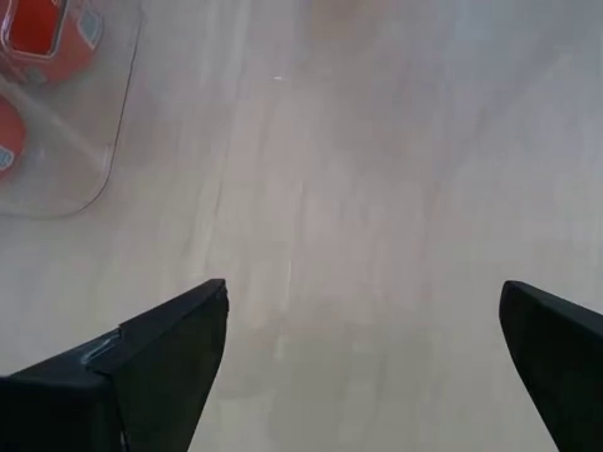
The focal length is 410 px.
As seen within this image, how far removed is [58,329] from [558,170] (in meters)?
0.28

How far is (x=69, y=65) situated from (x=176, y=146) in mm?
69

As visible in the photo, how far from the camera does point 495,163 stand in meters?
0.22

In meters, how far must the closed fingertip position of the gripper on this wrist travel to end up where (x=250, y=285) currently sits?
0.11

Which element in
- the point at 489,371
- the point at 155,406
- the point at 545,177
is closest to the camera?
the point at 155,406

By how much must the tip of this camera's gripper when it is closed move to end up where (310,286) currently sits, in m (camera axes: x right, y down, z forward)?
(-0.009, 0.011, 0.099)

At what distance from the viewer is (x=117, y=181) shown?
0.22 meters

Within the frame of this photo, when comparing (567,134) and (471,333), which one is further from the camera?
(567,134)

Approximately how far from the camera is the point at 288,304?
0.21 m

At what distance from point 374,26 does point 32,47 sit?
182 mm

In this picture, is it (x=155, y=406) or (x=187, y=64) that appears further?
(x=187, y=64)

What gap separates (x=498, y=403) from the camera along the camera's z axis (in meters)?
0.19

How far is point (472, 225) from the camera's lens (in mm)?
215

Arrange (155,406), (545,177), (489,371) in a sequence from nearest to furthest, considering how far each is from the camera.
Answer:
(155,406)
(489,371)
(545,177)

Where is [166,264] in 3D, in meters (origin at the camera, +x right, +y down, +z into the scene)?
(-0.069, 0.020, 0.211)

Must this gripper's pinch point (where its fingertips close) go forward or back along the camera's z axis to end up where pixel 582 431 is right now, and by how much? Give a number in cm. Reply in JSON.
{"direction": "back", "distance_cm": 3.5}

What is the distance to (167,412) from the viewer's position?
76mm

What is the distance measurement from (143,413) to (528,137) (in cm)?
23.7

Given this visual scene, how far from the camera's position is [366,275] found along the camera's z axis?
209mm

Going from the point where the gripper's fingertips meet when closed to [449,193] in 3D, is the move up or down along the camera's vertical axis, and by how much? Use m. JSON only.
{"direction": "up", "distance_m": 0.038}

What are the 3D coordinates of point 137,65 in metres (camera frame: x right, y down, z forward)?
(-0.095, -0.093, 0.238)

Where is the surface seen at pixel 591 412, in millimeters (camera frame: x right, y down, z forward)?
(53, 34, 71)

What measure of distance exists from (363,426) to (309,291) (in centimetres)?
6.9

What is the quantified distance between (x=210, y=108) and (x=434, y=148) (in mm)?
128

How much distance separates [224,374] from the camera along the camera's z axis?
0.20 metres

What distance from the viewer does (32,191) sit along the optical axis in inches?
8.70
